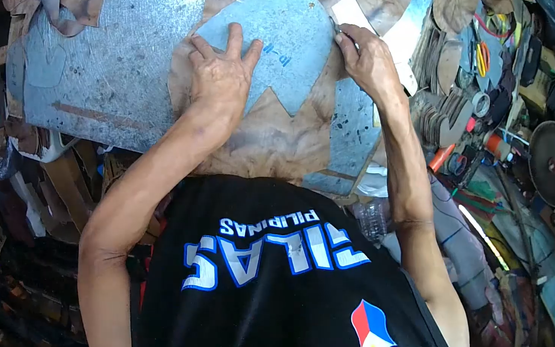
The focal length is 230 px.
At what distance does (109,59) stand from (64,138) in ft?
2.16

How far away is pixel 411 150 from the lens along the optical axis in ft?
0.97

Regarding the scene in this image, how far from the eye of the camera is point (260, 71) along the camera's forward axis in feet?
1.13

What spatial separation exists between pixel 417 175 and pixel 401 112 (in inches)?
3.98

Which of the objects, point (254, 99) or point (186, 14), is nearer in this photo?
point (186, 14)

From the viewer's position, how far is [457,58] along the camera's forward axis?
36.2 cm

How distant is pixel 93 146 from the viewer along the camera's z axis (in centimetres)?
119.6

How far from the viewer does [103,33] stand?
0.789 feet

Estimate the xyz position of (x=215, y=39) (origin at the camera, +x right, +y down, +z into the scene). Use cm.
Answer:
(-9.3, -20.0, 29.8)

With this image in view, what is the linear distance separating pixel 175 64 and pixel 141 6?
11.7cm

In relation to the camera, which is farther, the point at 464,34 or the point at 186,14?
the point at 464,34

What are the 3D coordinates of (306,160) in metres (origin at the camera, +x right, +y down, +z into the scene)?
(0.055, -0.024, 0.437)

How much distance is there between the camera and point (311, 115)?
1.320ft

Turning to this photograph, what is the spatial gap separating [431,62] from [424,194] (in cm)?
30.7

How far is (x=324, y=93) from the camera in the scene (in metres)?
0.38

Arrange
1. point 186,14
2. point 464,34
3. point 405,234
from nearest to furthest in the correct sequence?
point 186,14 < point 405,234 < point 464,34

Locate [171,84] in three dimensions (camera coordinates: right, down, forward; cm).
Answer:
(-16.7, -13.7, 32.0)

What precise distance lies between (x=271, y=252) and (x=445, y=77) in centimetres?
50.7

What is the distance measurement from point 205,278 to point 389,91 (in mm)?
314

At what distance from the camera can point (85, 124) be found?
0.32 metres

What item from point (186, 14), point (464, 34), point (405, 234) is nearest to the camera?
point (186, 14)

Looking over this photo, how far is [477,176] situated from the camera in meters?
0.77
